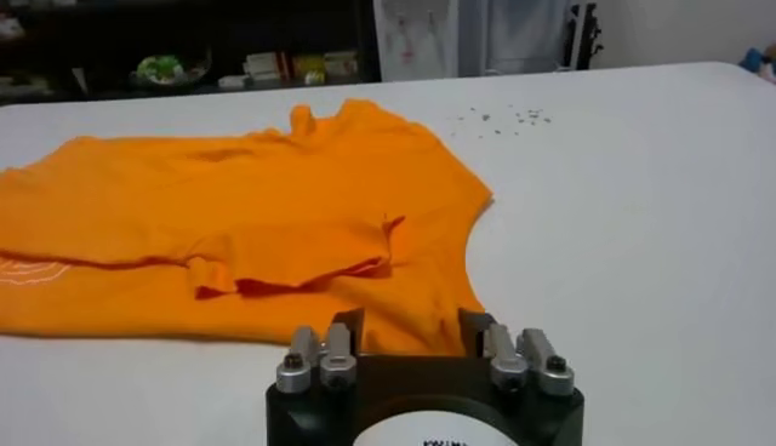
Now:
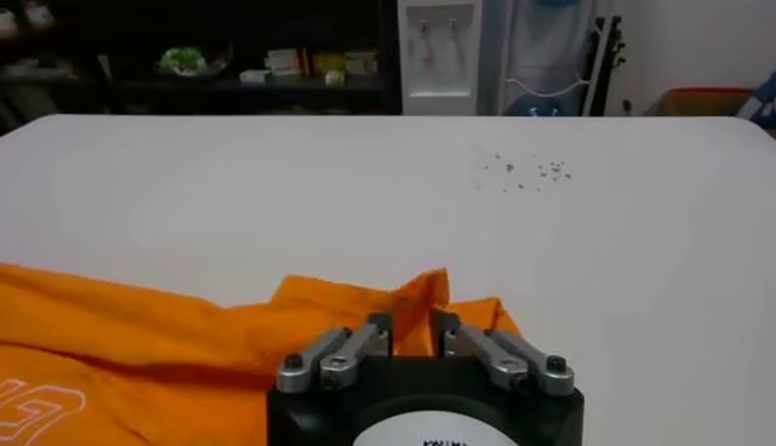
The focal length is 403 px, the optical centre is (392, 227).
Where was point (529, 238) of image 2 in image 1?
[509, 175]
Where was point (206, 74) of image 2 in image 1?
[184, 81]
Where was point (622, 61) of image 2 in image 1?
[600, 48]
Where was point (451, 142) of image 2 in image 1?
[426, 101]
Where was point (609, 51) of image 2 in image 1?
[586, 38]
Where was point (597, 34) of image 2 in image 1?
[573, 21]
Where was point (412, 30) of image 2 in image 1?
[390, 24]
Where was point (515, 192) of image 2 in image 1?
[494, 137]
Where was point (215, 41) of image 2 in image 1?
[192, 50]
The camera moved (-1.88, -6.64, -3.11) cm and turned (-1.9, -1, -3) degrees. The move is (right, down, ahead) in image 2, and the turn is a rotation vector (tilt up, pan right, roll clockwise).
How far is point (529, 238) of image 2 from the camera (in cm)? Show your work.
Match in image 1: (509, 175)
Lens distortion: small
With the camera's turn undone = (509, 175) rotated by (1.9, 1, 3) degrees = (520, 167)
Parallax in y = 167 − 238 = -71 px
Pixels from centre = 167 − 227 = -60 px
Depth = (focal length × move down − pixels from centre × move ahead) ÷ parallax = (403 × (-6.64) − (-60) × (-3.11)) ÷ (-71) = (-2675.92 − 186.6) ÷ (-71) = -2862.52 ÷ (-71) = 40.3 cm
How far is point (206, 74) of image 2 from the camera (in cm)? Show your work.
Match in image 1: (184, 81)
Lens distortion: small
With the camera's turn undone = (184, 81) rotated by (1.9, 1, 3) degrees = (198, 56)
Parallax in y = 56 − 74 = -18 px
Pixels from centre = 56 − 227 = -171 px
Depth = (focal length × move down − pixels from centre × move ahead) ÷ parallax = (403 × (-6.64) − (-171) × (-3.11)) ÷ (-18) = (-2675.92 − 531.81) ÷ (-18) = -3207.73 ÷ (-18) = 178.2 cm
